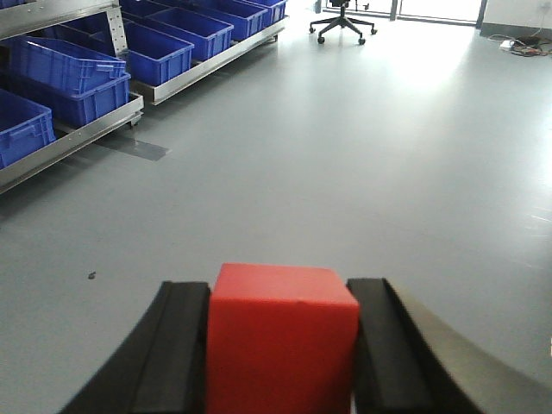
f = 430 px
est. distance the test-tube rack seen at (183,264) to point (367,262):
not found
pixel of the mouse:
mouse not visible
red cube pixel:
(279,345)
